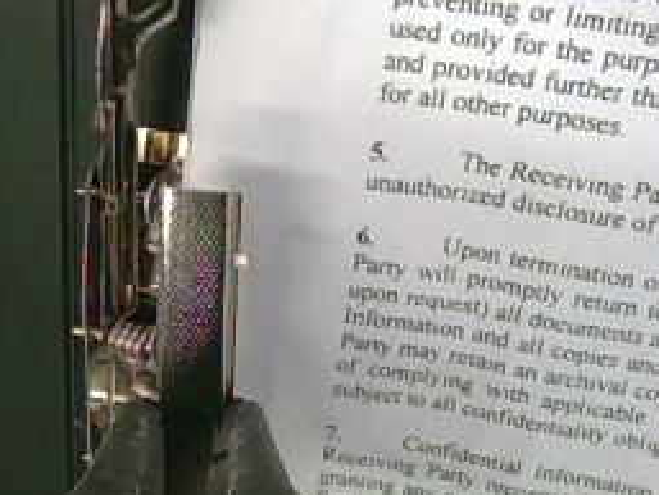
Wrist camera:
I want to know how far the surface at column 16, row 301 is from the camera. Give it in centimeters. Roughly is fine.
16 centimeters or so.

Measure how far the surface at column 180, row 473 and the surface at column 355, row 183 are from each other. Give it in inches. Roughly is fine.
Approximately 2 inches.

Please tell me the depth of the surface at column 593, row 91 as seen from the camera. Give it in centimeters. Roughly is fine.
It's roughly 14 centimeters from the lens.

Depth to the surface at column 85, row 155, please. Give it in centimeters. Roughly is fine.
Estimated at 15 centimeters.

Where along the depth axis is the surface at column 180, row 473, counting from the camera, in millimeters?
It's 139 millimeters away.

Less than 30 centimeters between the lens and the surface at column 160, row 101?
Yes

